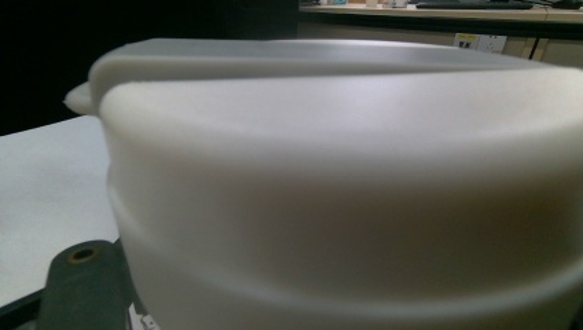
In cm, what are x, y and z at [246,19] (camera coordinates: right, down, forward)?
(-15.3, -50.0, 102.9)

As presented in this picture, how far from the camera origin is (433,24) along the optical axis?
1166 mm

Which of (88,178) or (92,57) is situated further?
(92,57)

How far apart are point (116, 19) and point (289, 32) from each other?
63.3cm

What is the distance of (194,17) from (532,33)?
1155 millimetres

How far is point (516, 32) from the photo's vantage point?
3.496 ft

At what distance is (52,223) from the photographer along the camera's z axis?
0.229 m

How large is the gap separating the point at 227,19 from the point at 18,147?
0.790m

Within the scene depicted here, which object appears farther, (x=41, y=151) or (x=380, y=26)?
(x=380, y=26)

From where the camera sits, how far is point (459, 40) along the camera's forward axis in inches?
45.58

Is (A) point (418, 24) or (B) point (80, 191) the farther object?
(A) point (418, 24)

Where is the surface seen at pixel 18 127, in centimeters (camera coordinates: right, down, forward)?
(-62.6, -8.6, 68.2)

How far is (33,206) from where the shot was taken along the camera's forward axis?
247 mm

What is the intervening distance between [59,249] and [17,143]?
23.7 centimetres

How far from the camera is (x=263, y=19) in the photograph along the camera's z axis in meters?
1.078

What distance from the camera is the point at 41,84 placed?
2.266ft

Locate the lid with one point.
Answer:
(330, 171)

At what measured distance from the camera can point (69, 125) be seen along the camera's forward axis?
39.8 centimetres
